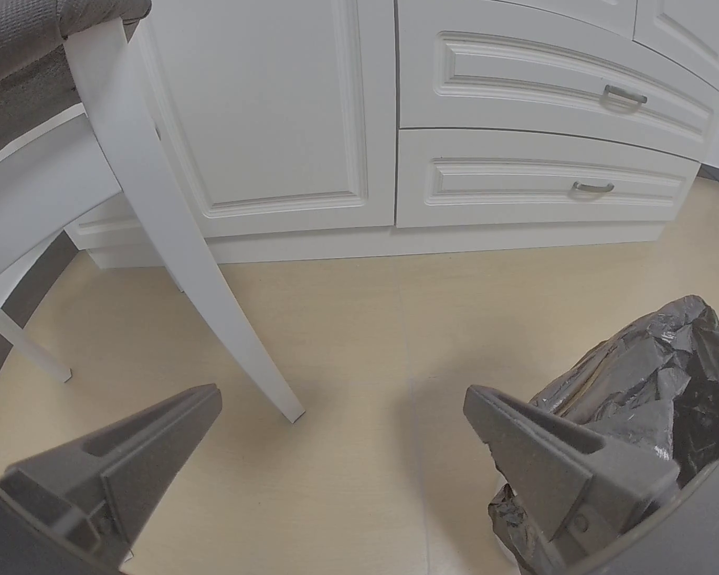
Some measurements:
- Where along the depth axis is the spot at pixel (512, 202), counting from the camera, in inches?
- 17.6 inches
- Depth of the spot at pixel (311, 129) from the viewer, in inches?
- 13.6 inches
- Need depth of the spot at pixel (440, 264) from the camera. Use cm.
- 53.3 centimetres
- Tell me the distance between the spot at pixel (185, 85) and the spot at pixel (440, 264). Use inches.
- 21.1 inches
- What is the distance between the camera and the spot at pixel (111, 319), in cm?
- 45.9 centimetres
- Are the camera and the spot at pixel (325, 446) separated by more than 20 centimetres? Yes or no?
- yes
